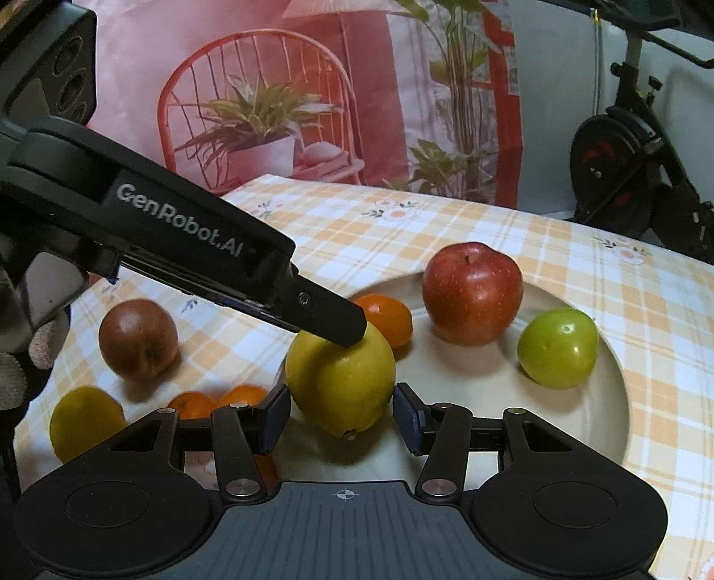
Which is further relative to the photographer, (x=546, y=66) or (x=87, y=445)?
(x=546, y=66)

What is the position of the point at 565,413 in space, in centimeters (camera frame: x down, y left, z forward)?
(5.5, -12.2, 14.6)

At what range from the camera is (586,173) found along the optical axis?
948mm

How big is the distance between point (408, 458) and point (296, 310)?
0.320 feet

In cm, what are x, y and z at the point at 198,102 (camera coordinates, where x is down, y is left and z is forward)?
(-40.3, 27.6, 50.5)

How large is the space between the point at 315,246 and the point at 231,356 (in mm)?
153

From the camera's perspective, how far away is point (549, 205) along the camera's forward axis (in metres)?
1.24

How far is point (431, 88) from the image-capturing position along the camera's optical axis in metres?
0.63

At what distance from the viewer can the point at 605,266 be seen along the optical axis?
0.24m

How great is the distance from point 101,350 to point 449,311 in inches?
9.60

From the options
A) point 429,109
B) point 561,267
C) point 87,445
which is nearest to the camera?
point 87,445

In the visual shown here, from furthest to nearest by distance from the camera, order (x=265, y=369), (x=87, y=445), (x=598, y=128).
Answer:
(x=598, y=128)
(x=265, y=369)
(x=87, y=445)

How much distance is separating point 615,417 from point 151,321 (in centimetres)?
29.4

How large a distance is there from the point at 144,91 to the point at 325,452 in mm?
679

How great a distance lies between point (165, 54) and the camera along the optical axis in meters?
0.42

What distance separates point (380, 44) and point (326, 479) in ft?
2.50

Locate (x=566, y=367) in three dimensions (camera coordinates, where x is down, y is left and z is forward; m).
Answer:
(0.027, -0.110, 0.135)

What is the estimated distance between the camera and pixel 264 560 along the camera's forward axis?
0.04 meters

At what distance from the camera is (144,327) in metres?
0.21

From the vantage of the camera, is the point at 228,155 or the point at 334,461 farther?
the point at 228,155

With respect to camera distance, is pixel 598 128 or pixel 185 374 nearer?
pixel 185 374

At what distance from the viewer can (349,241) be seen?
33.7 cm

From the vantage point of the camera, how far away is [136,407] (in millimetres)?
213
